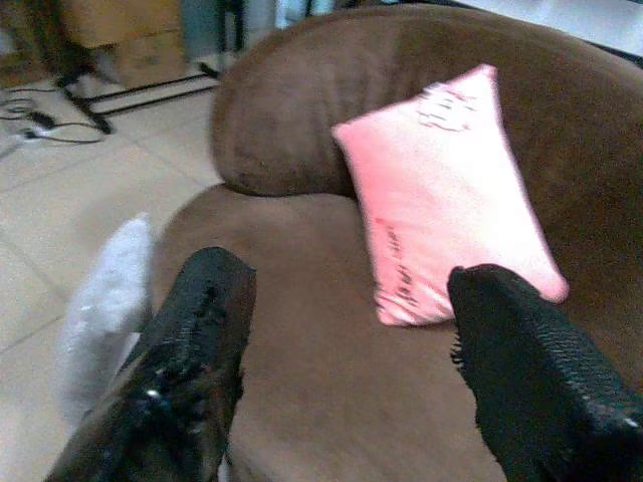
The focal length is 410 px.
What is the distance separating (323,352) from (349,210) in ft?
1.15

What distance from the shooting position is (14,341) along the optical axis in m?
0.94

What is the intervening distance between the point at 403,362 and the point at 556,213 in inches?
13.54

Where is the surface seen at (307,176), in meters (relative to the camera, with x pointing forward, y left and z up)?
(0.841, 0.034, 0.130)

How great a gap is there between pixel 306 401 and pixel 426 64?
613 millimetres

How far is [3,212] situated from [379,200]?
1191 millimetres

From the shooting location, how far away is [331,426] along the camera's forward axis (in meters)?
0.50

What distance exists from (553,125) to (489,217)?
0.21 m

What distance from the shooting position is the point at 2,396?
0.86m

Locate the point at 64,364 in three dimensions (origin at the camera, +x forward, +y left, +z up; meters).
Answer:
(0.689, 0.439, -0.209)

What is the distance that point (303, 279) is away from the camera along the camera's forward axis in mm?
646

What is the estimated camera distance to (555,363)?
2.57 inches

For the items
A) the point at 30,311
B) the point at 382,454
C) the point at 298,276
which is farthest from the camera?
the point at 30,311

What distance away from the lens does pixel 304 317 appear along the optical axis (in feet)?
1.95

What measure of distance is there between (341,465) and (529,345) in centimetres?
47.2

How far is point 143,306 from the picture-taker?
0.65 metres

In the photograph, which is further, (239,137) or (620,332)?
(239,137)

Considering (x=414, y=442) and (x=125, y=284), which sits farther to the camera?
(x=125, y=284)

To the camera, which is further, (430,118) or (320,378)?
(430,118)

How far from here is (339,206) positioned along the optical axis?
839 millimetres

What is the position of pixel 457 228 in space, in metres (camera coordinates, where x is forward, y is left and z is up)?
(0.589, -0.191, 0.016)

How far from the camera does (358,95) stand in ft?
2.56

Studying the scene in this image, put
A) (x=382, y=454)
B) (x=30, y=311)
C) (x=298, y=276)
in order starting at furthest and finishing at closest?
(x=30, y=311) → (x=298, y=276) → (x=382, y=454)
